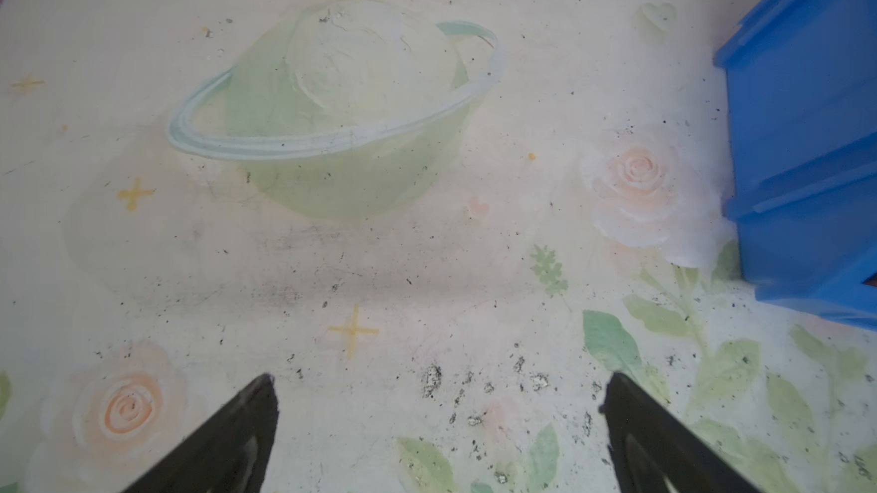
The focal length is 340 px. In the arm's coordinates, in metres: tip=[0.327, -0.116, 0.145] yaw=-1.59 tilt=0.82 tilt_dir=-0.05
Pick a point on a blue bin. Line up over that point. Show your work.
Blue bin: pixel (825, 59)
Where the gripper would land: (434, 366)
Gap right in the image ≈ 0.245 m
Gap up in the image ≈ 0.169 m
Image right, in the arm's axes = (cos(yaw), sin(yaw)) = (cos(-1.59), sin(-1.59)) = (-0.019, -1.000)
Image up, in the arm's axes = (-sin(yaw), cos(yaw)) = (1.000, -0.019)
Move = gap right × image right + gap up × image up = 0.245 × (-0.019, -1.000) + 0.169 × (1.000, -0.019) = (0.164, -0.248) m
Target = tip + move = (0.327, -0.116) + (0.164, -0.248) = (0.491, -0.364) m
Distance to move = √(0.164² + (-0.248)²) = 0.297 m
Lined up before moving (within 0.02 m)? 0.297 ≥ 0.02, so no
